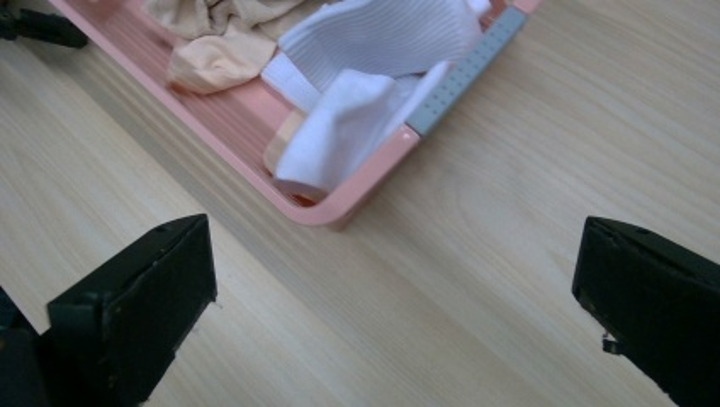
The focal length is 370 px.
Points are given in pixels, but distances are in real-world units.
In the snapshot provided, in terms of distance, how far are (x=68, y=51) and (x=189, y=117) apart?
8.53 inches

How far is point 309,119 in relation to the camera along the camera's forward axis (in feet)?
0.645

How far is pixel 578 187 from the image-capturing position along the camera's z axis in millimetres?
231

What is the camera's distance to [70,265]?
25.5 centimetres

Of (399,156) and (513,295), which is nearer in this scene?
(399,156)

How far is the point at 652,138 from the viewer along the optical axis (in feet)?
0.769

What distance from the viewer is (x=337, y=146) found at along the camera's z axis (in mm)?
197

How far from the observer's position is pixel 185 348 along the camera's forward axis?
231mm

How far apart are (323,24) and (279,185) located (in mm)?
93

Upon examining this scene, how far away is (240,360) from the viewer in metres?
0.226

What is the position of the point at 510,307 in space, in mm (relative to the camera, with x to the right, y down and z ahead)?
(90, 62, 218)

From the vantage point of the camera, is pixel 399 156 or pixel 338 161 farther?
pixel 338 161

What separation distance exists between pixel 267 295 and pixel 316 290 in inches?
1.25

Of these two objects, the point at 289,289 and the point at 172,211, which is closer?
the point at 289,289

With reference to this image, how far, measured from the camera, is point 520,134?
0.799 ft

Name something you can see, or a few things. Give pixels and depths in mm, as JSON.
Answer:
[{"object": "grey handle", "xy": [466, 68], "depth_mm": 167}]

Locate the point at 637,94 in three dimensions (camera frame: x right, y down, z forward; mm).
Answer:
(184, -72, 243)

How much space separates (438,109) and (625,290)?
4.30 inches
